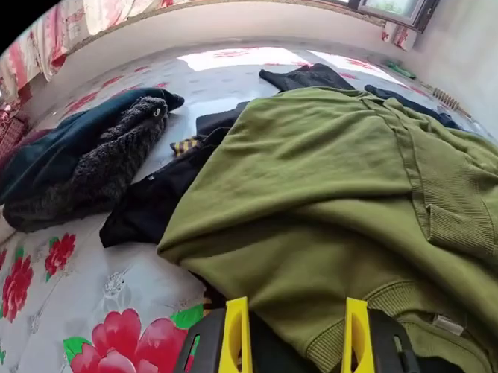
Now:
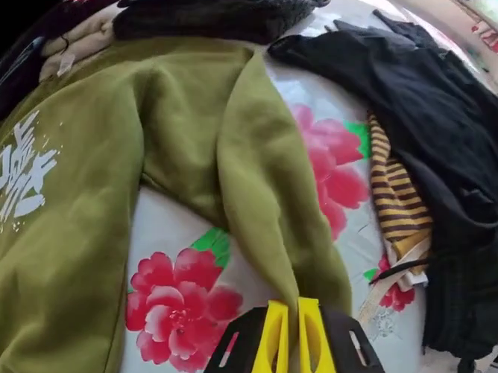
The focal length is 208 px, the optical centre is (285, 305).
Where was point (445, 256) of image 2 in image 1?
out of view
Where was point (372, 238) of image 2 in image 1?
out of view
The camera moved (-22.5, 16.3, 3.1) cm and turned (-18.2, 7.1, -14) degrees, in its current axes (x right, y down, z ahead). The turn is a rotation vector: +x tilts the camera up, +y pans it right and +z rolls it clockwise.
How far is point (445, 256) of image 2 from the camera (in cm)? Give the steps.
Same point in image 1: out of view, so can't triangulate
Depth by eye ≈ 19.9 cm
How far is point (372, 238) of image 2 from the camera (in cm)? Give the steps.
Same point in image 1: out of view, so can't triangulate
Depth by eye ≈ 21.9 cm
